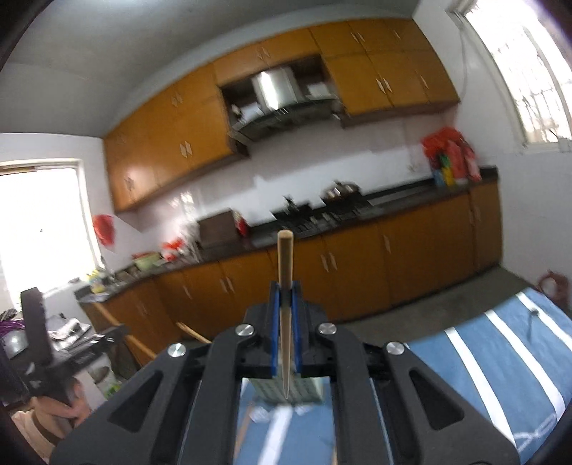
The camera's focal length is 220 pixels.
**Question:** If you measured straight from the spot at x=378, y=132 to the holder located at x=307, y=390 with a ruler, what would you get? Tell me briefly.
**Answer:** Just about 2.01 m.

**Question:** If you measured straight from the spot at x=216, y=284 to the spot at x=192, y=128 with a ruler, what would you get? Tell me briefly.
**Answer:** Just about 1.31 m.

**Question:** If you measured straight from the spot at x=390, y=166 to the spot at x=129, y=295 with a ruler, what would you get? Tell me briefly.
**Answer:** Just about 2.49 m.

